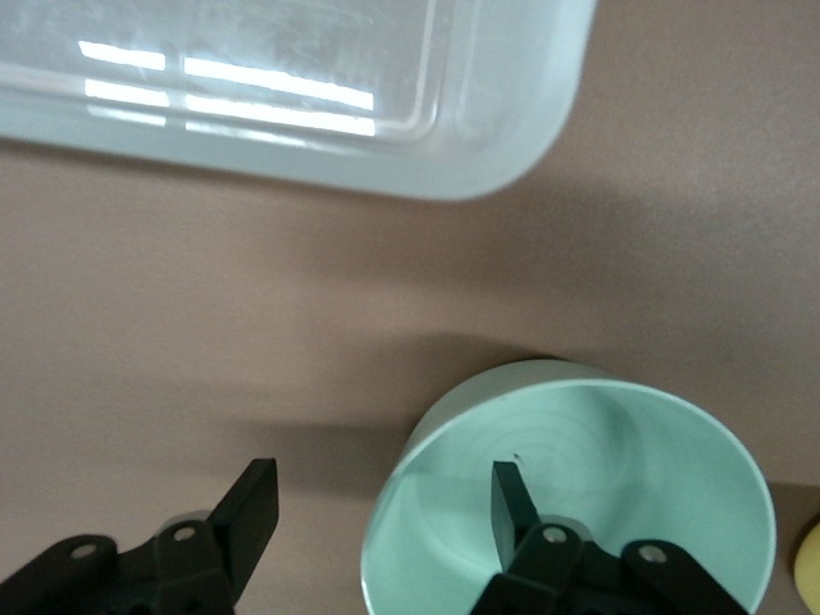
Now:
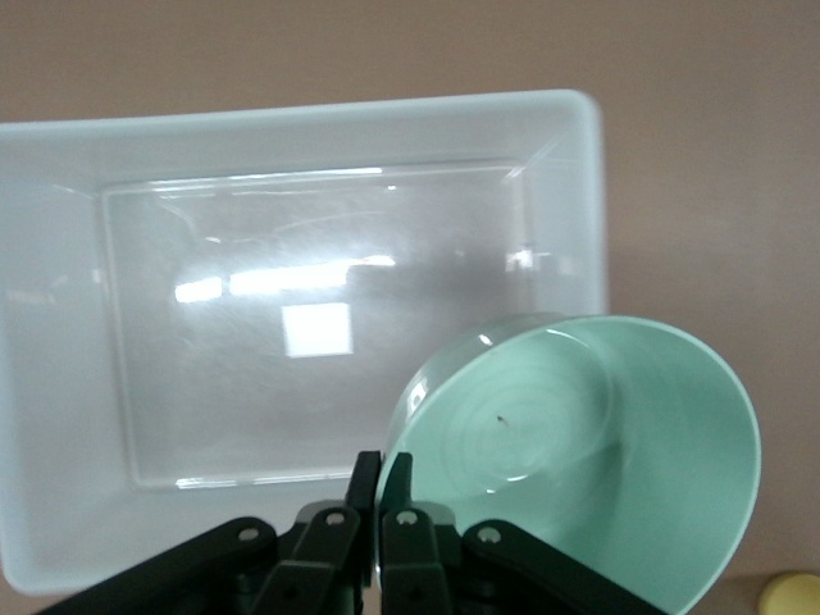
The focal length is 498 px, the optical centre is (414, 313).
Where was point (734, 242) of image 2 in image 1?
out of view
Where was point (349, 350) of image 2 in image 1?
out of view
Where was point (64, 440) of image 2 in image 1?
out of view
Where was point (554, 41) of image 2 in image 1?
out of view
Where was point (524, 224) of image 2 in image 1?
out of view
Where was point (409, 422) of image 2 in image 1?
moved
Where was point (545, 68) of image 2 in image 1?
out of view
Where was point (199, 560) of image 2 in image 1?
on the gripper
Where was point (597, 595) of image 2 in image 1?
on the gripper
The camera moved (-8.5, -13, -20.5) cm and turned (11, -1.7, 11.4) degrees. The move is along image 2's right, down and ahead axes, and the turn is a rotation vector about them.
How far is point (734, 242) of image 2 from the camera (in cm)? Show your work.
In image 1: out of view, so can't triangulate
Depth ≈ 35.4 cm
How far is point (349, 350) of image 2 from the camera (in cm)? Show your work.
In image 1: out of view, so can't triangulate
Depth ≈ 35.3 cm
